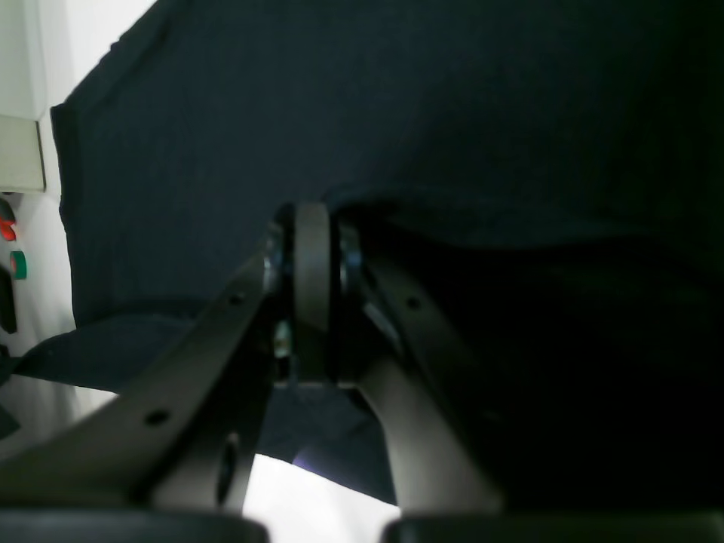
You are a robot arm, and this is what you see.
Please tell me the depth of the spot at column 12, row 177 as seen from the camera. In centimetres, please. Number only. 54.6
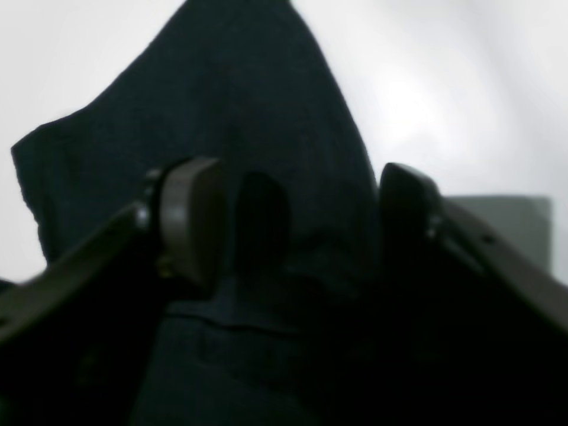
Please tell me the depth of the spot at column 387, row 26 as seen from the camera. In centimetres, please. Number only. 14.5
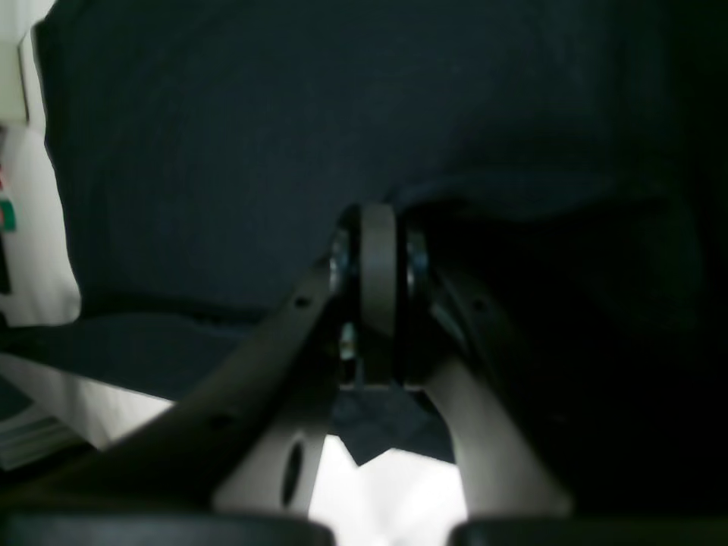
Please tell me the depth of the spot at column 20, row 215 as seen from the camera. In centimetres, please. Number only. 69.6
